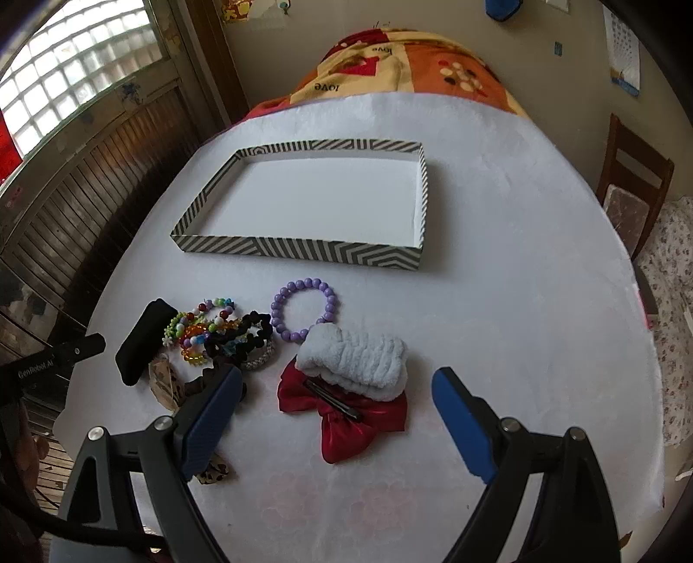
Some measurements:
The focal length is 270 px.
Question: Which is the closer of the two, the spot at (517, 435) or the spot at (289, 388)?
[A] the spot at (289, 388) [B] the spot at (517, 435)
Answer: [B]

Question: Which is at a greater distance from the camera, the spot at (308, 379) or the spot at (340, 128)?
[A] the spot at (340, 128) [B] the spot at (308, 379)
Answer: [A]

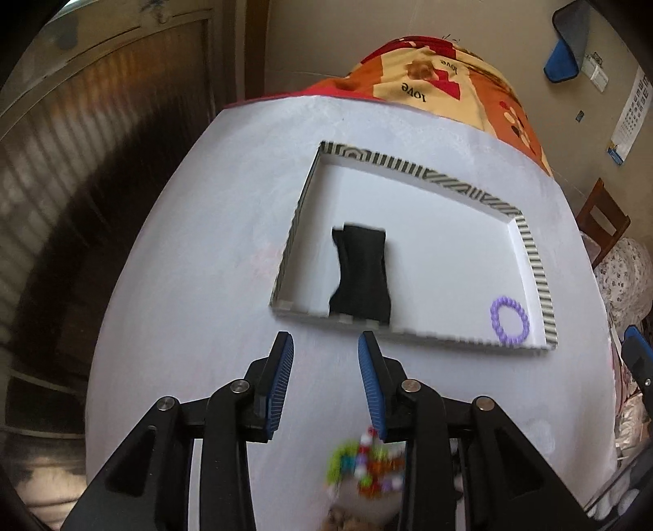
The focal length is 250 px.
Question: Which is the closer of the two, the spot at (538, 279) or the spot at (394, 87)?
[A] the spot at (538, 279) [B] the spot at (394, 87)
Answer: [A]

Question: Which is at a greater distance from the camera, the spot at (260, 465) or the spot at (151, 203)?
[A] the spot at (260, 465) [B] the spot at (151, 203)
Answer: [B]

